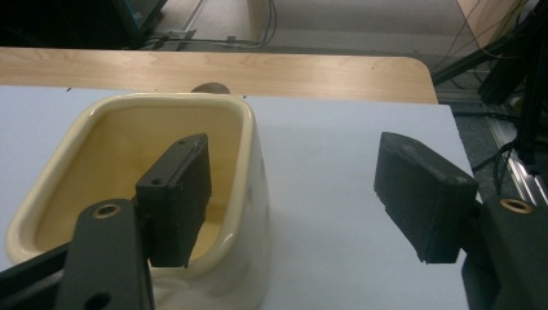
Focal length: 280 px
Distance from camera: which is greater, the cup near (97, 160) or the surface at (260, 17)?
the surface at (260, 17)
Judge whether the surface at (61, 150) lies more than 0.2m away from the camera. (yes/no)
no
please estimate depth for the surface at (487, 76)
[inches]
around 45.9in
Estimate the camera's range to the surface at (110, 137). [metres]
around 0.144m
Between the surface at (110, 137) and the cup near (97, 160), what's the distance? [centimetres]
around 1.4cm
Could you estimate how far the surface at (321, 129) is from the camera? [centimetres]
around 25.8cm
